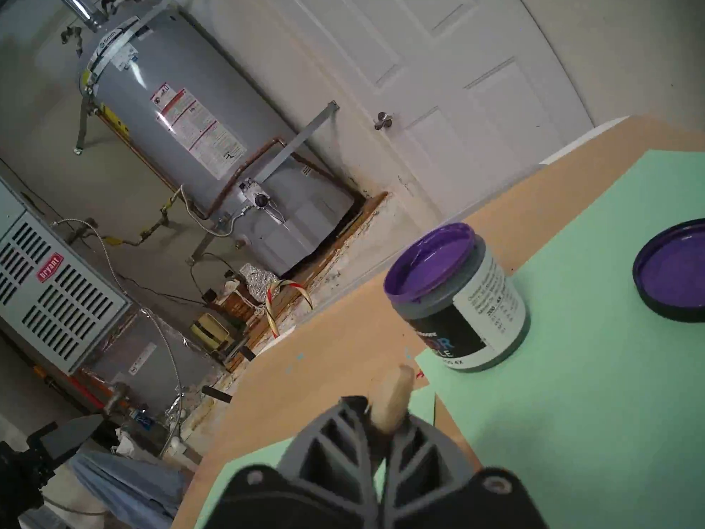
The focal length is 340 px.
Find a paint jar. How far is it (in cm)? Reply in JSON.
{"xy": [445, 284], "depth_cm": 19.4}
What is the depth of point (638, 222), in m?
0.221
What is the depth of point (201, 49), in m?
1.399
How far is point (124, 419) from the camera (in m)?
1.281
